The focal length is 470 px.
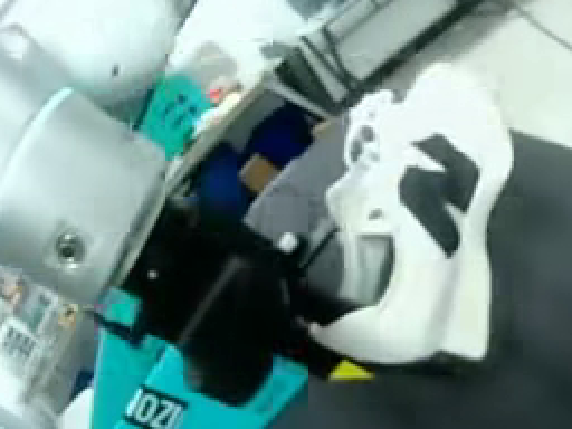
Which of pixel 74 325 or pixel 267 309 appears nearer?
pixel 267 309

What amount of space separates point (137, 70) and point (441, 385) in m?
0.344

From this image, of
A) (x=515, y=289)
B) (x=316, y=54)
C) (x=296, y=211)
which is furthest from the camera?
(x=316, y=54)

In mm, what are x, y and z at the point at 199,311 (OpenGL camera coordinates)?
(-48, -49, -248)

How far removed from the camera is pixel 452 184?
13.26 inches

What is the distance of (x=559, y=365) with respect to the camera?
29.8cm

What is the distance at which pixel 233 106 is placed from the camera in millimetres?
2587

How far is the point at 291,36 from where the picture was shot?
3070mm

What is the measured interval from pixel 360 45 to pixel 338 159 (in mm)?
2688

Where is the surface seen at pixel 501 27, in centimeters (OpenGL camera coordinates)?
(128.6, 129.5, -272.6)

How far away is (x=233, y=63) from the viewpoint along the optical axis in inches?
121.70

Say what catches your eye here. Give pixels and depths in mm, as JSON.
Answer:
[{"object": "distant sneaker", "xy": [418, 226], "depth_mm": 311}]

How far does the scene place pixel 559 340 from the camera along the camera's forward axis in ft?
1.026

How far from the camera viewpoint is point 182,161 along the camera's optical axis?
2650mm

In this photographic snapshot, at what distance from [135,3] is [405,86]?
298.1cm

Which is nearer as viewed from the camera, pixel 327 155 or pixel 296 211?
pixel 296 211

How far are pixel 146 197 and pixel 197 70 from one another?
302.6 centimetres

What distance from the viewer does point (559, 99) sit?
5.889 feet
